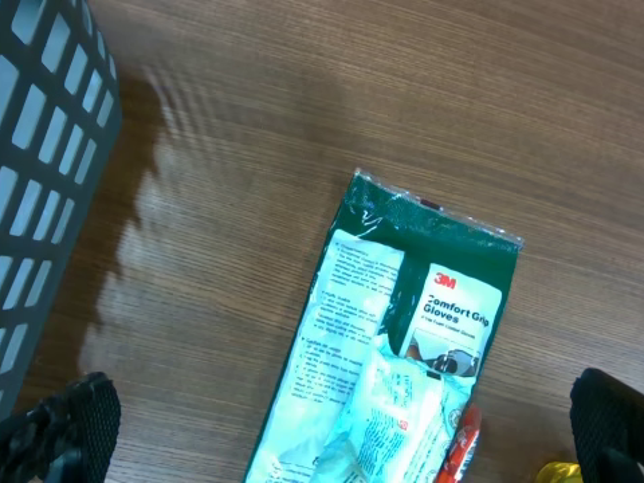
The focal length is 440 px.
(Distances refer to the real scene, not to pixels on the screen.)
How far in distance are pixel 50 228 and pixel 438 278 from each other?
0.771ft

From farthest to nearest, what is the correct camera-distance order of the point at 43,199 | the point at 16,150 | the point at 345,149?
the point at 345,149 → the point at 43,199 → the point at 16,150

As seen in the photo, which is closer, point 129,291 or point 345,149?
point 129,291

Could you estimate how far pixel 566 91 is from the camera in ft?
1.13

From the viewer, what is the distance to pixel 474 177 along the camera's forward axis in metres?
0.33

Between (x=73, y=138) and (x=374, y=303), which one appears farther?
(x=374, y=303)

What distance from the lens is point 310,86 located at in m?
0.33

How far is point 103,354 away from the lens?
0.962 feet

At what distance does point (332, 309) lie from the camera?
0.961ft

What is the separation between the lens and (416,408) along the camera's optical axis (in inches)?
10.08

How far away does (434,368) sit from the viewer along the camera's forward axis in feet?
0.96

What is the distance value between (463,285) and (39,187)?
25.6 cm

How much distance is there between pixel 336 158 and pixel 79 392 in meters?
0.26

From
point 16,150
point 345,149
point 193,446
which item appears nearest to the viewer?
point 16,150

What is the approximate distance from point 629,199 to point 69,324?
427mm

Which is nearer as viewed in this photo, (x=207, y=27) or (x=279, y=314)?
(x=279, y=314)

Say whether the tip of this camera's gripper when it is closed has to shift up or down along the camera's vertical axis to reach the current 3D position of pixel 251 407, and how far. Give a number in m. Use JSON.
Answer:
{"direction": "down", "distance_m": 0.078}

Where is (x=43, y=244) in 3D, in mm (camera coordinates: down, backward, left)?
(2, -237, 146)

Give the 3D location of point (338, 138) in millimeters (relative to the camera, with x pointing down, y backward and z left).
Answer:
(-76, -325, -13)

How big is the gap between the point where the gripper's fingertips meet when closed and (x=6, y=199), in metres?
0.17

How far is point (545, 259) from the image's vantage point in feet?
1.06

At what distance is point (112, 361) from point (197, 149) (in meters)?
0.15

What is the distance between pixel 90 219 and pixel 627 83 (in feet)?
1.42

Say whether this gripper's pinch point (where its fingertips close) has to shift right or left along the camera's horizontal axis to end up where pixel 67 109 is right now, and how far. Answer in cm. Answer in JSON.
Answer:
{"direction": "left", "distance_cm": 12.8}

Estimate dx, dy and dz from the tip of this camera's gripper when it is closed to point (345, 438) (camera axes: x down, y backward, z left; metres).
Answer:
(0.091, -0.180, -0.011)

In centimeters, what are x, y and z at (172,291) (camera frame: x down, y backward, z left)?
(3.4, -30.2, 10.1)

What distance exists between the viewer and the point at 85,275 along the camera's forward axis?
299 mm
